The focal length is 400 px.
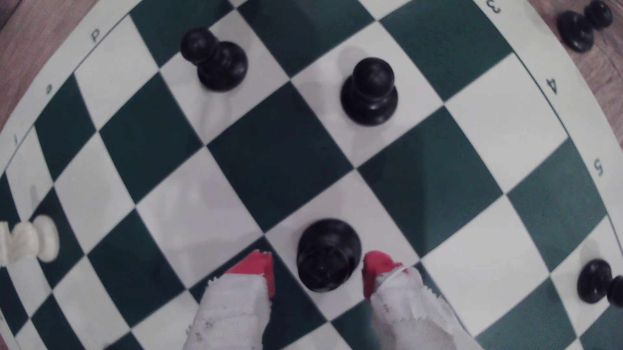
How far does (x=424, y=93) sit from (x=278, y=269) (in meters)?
0.08

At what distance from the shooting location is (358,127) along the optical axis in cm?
12.9

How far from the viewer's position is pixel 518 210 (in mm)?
124

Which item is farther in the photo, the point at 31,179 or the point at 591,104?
the point at 31,179

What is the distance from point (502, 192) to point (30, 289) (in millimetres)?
222

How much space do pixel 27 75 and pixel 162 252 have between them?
0.434 ft

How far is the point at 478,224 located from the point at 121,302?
0.457 ft

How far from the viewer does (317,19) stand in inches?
5.16

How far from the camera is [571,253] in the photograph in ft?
0.40

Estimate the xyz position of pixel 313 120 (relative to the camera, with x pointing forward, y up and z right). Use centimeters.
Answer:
(13.1, 2.1, -0.4)

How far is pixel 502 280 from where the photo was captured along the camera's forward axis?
0.407ft

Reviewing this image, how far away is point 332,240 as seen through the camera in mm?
111

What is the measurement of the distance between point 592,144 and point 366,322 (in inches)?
4.31

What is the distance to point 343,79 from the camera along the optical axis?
0.13m

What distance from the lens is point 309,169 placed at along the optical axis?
0.428 ft

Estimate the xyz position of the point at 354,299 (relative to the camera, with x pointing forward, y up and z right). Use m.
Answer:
(0.128, -0.039, 0.009)

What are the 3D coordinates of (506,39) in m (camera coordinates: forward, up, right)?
(0.125, 0.054, 0.066)

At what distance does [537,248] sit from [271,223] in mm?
94

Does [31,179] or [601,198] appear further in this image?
[31,179]

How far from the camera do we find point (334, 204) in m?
0.13
